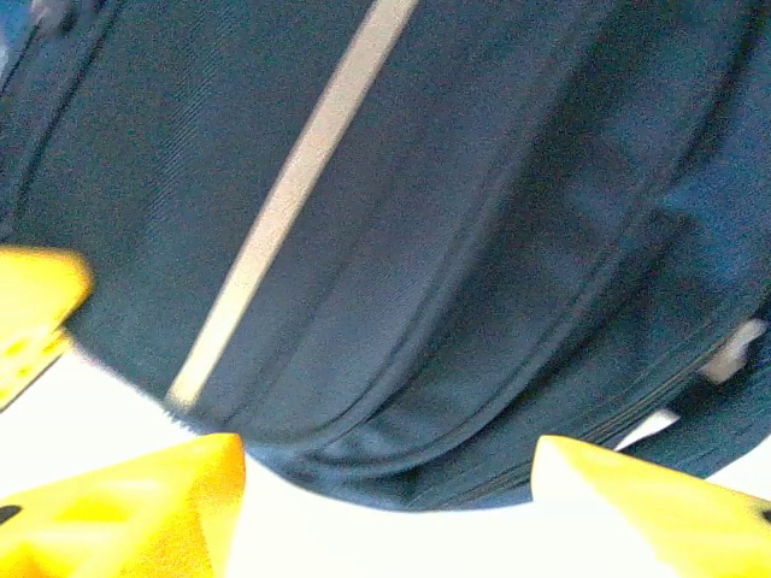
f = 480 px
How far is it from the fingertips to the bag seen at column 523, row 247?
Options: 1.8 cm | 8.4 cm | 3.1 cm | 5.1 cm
8.4 cm
